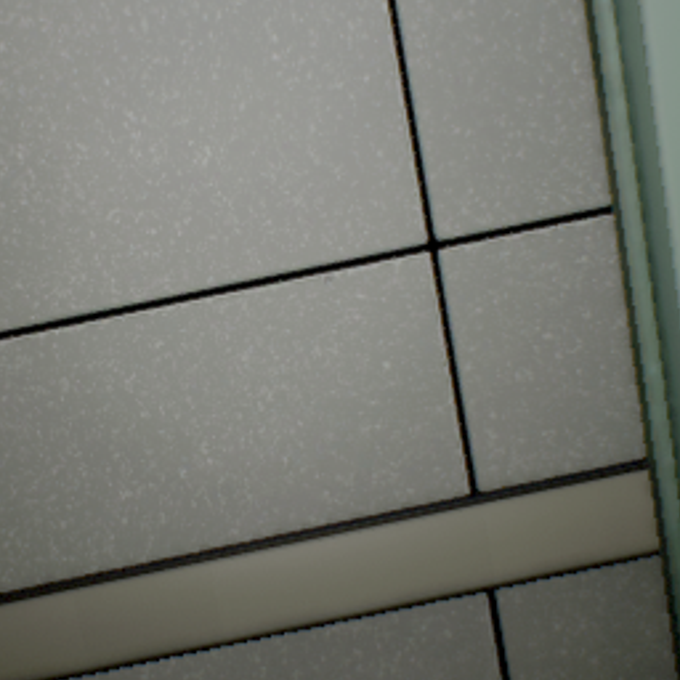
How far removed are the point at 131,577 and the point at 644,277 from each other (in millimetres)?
996

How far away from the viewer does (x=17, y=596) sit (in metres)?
1.46

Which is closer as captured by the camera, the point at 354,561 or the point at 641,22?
the point at 641,22

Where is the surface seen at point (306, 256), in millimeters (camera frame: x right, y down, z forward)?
(-69, -151, 1515)

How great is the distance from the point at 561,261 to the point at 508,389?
248mm

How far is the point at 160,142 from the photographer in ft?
4.70

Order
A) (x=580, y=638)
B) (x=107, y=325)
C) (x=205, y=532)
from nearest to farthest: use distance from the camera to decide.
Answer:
(x=107, y=325), (x=205, y=532), (x=580, y=638)

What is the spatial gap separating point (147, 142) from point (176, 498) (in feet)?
2.11

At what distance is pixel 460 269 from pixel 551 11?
468mm

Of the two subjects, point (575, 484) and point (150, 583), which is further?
point (575, 484)

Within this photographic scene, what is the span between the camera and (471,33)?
151 centimetres

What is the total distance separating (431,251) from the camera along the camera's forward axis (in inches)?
61.4

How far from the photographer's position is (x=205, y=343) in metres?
1.50

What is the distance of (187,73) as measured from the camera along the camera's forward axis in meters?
1.42

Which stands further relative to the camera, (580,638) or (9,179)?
(580,638)

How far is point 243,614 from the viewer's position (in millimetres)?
1546

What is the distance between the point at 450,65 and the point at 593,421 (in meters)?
0.70

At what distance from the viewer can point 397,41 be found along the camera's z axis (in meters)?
1.49

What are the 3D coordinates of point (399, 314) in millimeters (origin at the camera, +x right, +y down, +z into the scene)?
(95, -48, 1567)

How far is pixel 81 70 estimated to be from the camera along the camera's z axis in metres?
1.38

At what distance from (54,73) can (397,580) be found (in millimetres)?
1084

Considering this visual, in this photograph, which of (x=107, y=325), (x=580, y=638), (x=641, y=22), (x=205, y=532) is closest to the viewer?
(x=641, y=22)

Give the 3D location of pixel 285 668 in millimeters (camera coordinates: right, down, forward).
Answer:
(-115, 617, 1634)
